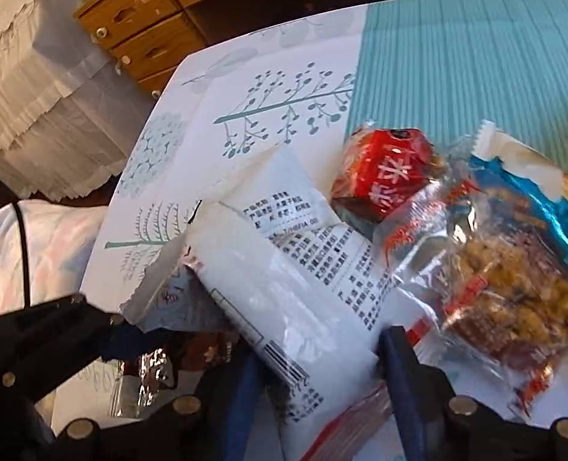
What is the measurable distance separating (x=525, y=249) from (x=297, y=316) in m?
0.08

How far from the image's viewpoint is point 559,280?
9.9cm

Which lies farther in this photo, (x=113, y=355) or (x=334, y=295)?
(x=113, y=355)

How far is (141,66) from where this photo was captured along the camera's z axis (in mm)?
1008

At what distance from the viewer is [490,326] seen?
0.10 metres

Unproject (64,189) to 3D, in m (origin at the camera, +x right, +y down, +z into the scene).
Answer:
(-1.123, -0.211, 1.620)

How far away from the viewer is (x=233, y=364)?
0.10 meters

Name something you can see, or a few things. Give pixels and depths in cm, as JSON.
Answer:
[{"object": "white bag", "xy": [286, 281], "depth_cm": 11.1}]

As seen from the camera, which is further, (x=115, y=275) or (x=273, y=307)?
(x=115, y=275)

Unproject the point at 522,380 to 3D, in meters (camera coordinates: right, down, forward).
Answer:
(0.084, 0.054, 0.103)

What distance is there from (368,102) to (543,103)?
4.14 inches

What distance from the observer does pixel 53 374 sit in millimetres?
104

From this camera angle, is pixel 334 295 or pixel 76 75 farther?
pixel 76 75

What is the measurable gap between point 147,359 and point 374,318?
12.2 cm

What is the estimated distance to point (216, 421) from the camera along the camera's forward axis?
7.4 cm

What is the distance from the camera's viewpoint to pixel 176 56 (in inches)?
37.62

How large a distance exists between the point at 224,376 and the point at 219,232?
0.145 feet

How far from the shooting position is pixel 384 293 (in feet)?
0.38
